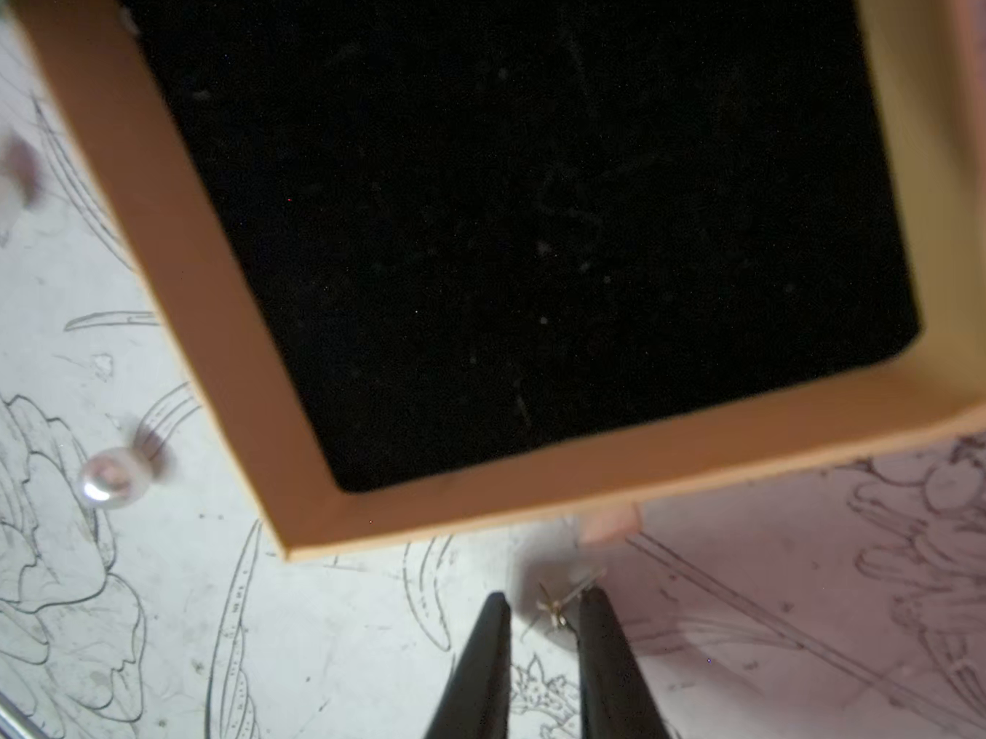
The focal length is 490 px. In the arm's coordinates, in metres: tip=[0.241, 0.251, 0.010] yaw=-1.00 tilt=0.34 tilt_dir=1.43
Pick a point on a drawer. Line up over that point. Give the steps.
Drawer: at (955, 385)
Going straight down, the gripper lands at: (551, 604)
Offset right in the image ≈ 0.046 m
Offset up in the image ≈ 0.057 m
Image right, in the arm's axes = (cos(yaw), sin(yaw)) = (cos(-1.00), sin(-1.00)) = (0.540, -0.841)
Image up, in the arm's axes = (-sin(yaw), cos(yaw)) = (0.841, 0.540)
Move = offset right · image right + offset up · image up = 0.046 · (0.540, -0.841) + 0.057 · (0.841, 0.540) = (0.073, -0.008) m
Target = tip + move = (0.241, 0.251) + (0.073, -0.008) = (0.314, 0.243) m
Distance to move = √(0.073² + (-0.008)²) = 0.073 m
Already lined up (within 0.02 m)? 0.073 ≥ 0.02, so no
